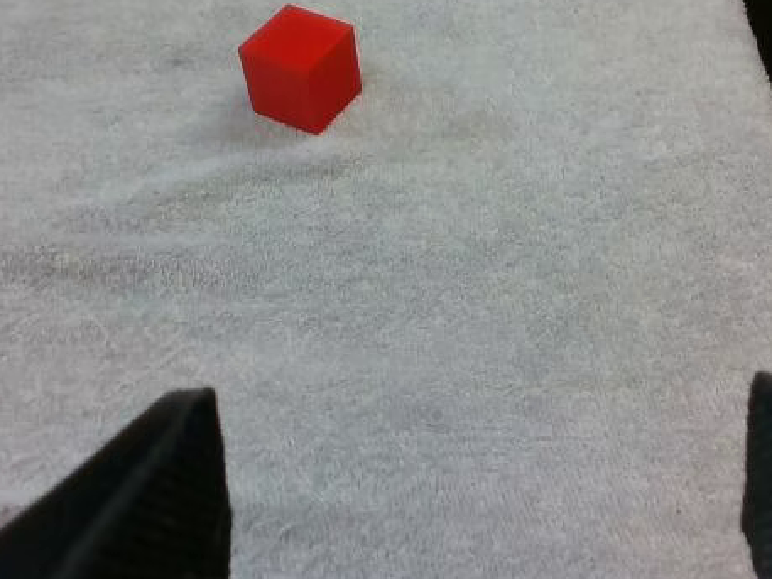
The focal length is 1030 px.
Looking at the red cube, how wide is it?
A. 6.1 cm
B. 3.2 cm
=> A
distance camera the red cube
A. 25.0 cm
B. 46.5 cm
=> B
